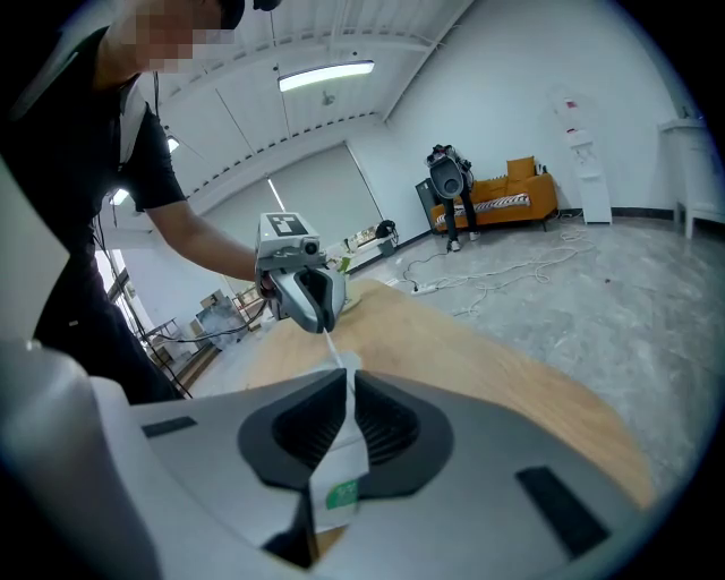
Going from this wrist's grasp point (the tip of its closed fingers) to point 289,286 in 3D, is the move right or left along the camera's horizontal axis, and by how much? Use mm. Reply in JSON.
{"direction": "left", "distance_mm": 65}

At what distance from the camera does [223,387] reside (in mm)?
1410

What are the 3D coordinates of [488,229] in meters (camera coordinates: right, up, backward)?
(1.939, 0.851, -1.970)

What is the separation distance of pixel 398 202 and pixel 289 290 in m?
3.764

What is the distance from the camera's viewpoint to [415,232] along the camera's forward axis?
3499 millimetres

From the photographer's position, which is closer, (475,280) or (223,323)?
(475,280)

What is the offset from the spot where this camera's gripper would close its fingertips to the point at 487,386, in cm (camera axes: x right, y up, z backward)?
(14.3, -4.5, -2.4)

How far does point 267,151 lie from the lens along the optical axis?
8.226 ft

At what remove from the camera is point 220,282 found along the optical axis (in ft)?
10.003

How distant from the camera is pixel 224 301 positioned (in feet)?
9.061

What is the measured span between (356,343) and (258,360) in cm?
33.0

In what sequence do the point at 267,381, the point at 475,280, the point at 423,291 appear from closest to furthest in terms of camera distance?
the point at 267,381
the point at 475,280
the point at 423,291

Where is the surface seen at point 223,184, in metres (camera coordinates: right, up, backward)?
(-2.462, 2.013, -2.484)

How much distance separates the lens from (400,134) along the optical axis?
9.005 feet

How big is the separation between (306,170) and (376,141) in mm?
1626

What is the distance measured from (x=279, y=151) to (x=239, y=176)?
2.936ft

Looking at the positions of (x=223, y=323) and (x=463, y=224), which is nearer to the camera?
(x=463, y=224)

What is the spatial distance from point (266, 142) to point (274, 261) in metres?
3.628

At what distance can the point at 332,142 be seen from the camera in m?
2.831

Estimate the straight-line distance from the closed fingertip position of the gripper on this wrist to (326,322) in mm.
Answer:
71

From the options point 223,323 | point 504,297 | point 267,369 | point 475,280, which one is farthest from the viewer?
point 223,323

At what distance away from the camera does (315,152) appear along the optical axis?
9.461 feet

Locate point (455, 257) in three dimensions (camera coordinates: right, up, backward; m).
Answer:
(1.139, 0.346, -1.689)

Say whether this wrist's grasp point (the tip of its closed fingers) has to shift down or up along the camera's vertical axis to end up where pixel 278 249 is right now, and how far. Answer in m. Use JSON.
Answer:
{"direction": "up", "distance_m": 0.106}

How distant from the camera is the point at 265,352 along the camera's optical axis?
0.487 metres

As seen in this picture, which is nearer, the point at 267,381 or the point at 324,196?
the point at 267,381

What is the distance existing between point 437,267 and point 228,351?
344.3 centimetres
